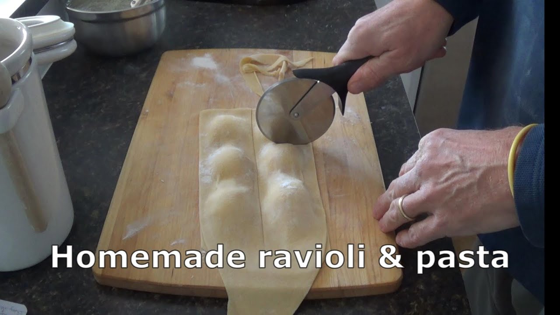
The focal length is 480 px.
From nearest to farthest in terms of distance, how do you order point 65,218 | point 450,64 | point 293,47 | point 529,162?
point 529,162 < point 65,218 < point 293,47 < point 450,64

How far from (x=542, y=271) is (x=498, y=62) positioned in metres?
0.38

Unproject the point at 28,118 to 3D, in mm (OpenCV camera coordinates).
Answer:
(-302, -47, 578)

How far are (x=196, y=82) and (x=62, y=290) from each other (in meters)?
0.53

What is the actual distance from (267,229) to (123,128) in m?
0.40

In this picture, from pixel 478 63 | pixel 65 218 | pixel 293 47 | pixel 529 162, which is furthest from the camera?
pixel 293 47

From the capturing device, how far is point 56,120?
3.19 ft

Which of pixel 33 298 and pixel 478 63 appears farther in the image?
pixel 478 63

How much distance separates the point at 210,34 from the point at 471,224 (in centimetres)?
85

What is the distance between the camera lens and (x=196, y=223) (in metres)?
0.76

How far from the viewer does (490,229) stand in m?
0.66

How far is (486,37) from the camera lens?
0.93m

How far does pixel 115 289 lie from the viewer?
2.24ft

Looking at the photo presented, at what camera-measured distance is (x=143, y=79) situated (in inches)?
43.0

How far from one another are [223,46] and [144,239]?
0.63 meters

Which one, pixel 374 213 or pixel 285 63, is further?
pixel 285 63

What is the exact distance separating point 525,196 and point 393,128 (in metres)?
0.40

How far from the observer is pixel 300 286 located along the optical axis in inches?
26.4

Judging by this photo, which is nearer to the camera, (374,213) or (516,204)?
(516,204)

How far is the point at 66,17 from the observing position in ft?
4.09

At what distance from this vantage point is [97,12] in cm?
101

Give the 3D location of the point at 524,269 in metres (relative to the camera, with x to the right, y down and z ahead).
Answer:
(0.43, 0.20, 0.85)

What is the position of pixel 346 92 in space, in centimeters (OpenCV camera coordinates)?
(12, -12, 87)
